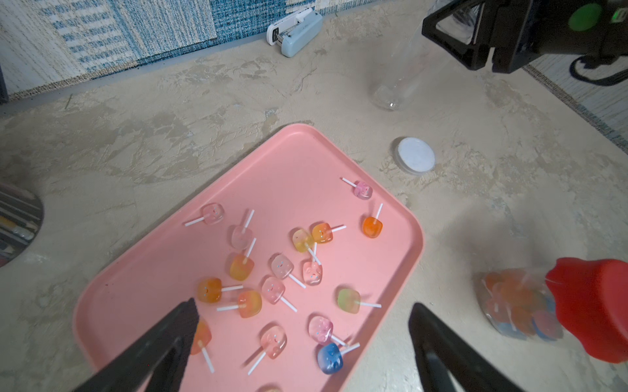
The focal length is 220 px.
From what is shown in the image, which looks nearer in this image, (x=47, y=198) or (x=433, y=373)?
(x=433, y=373)

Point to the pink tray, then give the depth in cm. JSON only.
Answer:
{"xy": [296, 163], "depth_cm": 28.2}

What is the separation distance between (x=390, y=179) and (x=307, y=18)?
0.292 meters

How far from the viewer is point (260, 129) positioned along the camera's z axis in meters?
0.302

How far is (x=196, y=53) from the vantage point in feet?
1.172

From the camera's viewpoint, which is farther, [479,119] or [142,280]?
[479,119]

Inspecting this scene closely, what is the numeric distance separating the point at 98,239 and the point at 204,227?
10.1cm

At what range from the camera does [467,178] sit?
1.027ft

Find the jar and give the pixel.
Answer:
(397, 81)

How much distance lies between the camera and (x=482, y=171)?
0.322 m

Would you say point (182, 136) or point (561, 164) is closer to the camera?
point (182, 136)

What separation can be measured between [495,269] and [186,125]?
418 millimetres

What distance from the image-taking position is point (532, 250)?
27.8 cm

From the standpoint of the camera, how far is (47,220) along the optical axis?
222 mm

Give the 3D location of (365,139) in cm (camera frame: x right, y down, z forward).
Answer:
(8.9, -6.8, 31.7)

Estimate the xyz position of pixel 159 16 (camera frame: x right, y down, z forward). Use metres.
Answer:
(-0.206, -0.233, 0.314)

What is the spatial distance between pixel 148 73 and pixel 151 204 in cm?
19.6

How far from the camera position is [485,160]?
13.07 inches

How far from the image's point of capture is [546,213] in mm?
306
